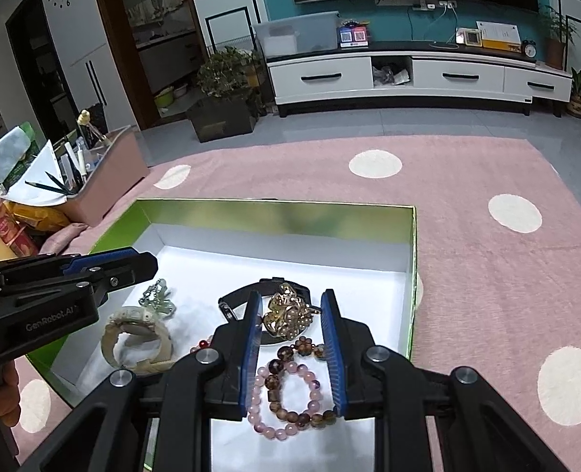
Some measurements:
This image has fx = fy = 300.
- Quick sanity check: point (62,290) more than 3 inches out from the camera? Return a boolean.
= True
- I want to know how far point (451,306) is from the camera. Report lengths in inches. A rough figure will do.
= 8
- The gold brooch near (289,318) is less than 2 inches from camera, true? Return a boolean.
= False
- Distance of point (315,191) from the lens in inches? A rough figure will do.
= 14
